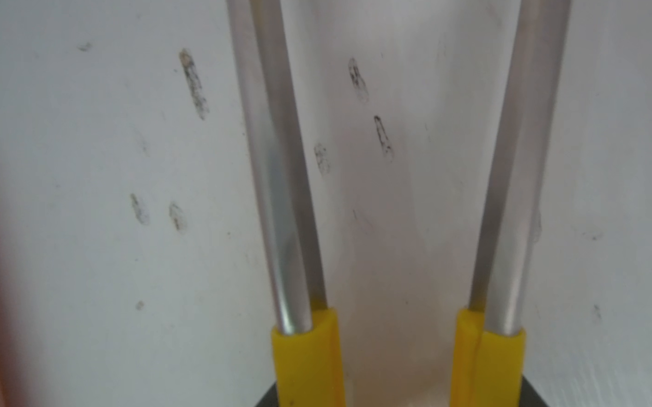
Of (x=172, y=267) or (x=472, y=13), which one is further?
(x=172, y=267)

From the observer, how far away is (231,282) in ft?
0.354

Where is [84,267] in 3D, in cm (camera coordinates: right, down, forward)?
(-7.8, 1.9, 11.7)

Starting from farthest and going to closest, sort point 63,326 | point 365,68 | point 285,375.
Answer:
point 63,326 > point 365,68 > point 285,375

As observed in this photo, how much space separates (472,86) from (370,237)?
0.182 feet

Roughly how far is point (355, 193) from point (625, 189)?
8.3cm

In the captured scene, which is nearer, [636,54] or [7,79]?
[636,54]

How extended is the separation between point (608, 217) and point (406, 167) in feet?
0.208

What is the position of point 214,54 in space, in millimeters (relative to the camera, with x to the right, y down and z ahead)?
(-35, -45, 105)

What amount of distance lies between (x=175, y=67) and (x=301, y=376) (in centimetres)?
9.6

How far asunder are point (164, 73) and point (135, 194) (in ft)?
0.126

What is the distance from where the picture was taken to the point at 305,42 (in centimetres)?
9.9

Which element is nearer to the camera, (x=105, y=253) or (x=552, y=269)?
(x=552, y=269)

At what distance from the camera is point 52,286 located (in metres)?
0.119

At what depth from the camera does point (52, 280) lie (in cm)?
11.9

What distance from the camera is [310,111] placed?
101 millimetres

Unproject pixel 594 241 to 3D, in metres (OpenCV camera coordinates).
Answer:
(0.083, 0.011, 0.084)

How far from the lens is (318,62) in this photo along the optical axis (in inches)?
3.90

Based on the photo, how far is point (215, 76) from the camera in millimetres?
106

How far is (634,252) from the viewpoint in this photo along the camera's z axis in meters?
0.082

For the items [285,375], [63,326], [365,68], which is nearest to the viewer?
[285,375]

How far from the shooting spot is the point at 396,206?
0.320 feet

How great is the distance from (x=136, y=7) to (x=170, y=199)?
5.9 cm
